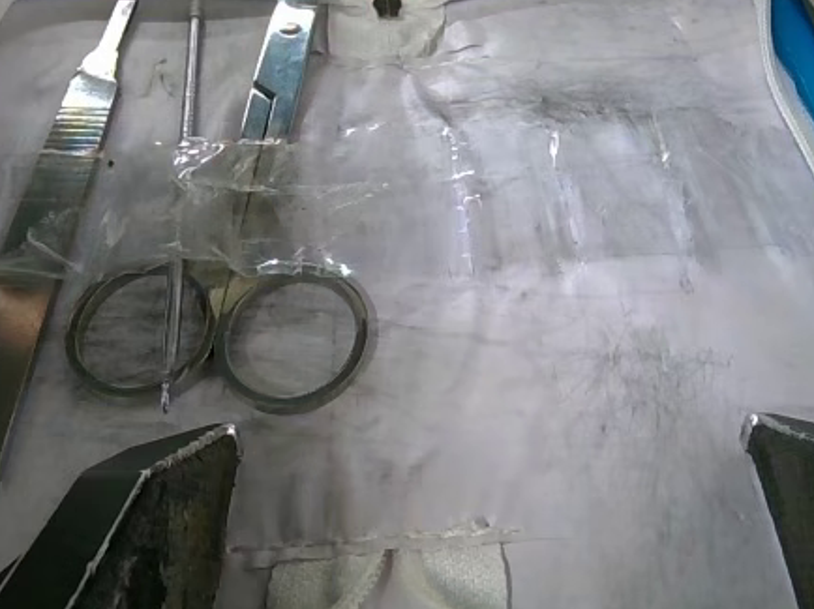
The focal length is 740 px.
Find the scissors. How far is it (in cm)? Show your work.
Position in the image: (224, 295)
Edge pixels: (68, 327), (366, 347)
Apparent size = √((366 − 68)² + (347 − 327)²) = 299 px
Physical size ≈ 4.7 cm
Depth = focal length × physical size / apparent size = 740 × 4.7 / 299 = 11.6 cm
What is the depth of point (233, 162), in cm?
13.2
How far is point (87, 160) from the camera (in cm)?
13.3
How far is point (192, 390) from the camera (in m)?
0.11
